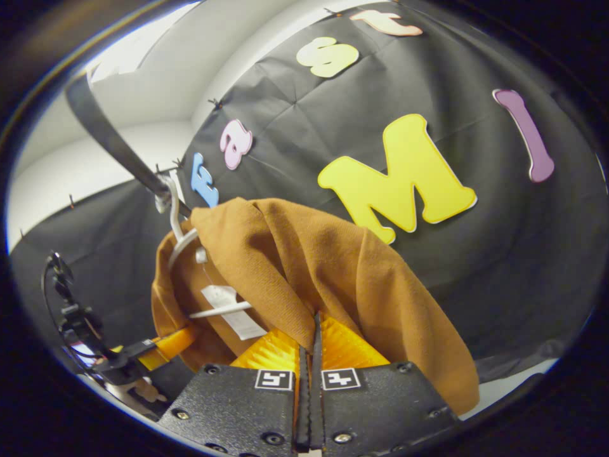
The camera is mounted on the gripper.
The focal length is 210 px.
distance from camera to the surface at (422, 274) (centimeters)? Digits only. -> 47.0
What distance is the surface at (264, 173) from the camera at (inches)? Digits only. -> 27.4
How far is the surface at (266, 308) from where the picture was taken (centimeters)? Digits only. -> 11.8
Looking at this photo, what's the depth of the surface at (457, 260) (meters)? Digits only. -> 0.409
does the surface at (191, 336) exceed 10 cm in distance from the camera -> Yes.
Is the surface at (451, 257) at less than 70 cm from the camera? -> Yes.
